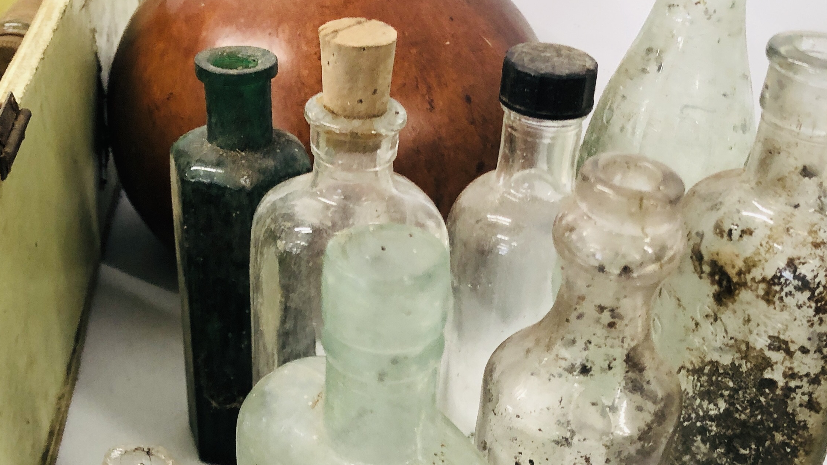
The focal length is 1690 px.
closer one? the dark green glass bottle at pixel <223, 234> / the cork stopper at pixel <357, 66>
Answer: the cork stopper
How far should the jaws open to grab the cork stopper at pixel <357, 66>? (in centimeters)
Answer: roughly 2.0 cm
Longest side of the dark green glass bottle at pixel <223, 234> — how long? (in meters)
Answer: roughly 0.130 m
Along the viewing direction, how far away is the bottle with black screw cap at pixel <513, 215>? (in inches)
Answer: roughly 20.9 in
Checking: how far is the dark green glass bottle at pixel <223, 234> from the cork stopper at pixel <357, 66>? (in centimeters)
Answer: roughly 9.1 cm
